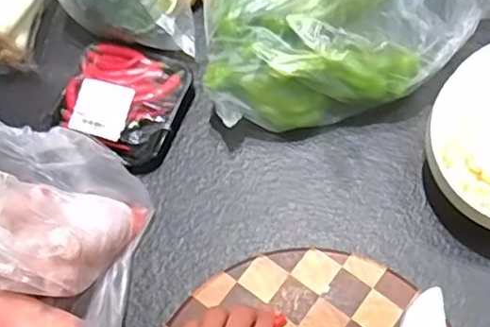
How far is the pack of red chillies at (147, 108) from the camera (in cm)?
67.0
